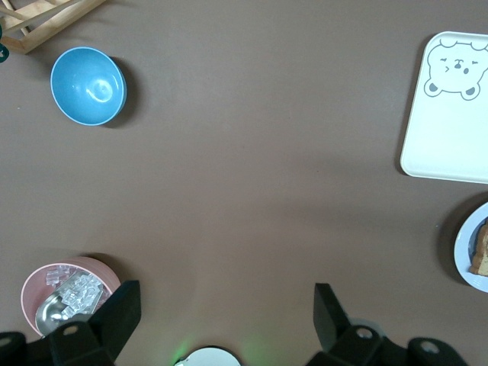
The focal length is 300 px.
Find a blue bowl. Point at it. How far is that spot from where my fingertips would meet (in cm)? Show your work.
Where the fingertips would meet: at (227, 298), depth ~ 16.4 cm
Blue bowl: at (88, 85), depth ~ 56.6 cm
Ahead = object depth - fingertip depth = 56.6 - 16.4 = 40.2 cm
Right of the fingertips ~ -29.6 cm
Down from the fingertips ~ -25.7 cm
Distance = sqrt(ahead**2 + right**2 + down**2) = sqrt(40.2**2 + (-29.6)**2 + (-25.7)**2) = 56.1 cm
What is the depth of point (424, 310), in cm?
66.3
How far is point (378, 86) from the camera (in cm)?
56.0
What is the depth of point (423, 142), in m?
0.578
